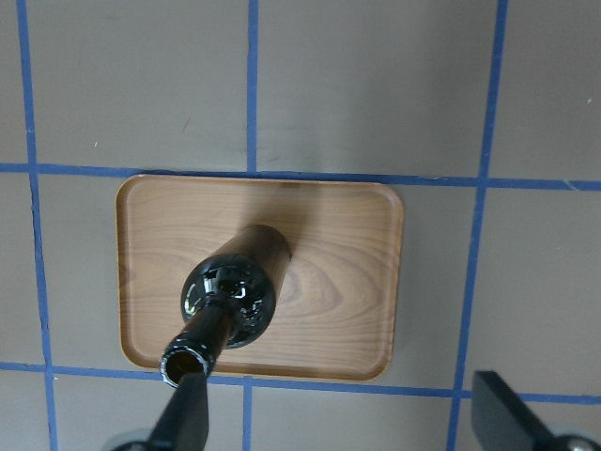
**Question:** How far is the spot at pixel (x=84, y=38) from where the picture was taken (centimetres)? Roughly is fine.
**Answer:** ~46cm.

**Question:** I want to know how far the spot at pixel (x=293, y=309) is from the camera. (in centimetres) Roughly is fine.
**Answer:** ~49cm.

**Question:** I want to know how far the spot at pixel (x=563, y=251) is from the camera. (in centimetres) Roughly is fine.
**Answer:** ~47cm.

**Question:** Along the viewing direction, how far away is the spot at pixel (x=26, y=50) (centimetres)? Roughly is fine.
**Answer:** ~47cm.

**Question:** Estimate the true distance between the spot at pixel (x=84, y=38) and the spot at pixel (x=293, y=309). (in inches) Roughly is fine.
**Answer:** ~15in.

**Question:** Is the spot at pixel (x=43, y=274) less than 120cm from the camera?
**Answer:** Yes.

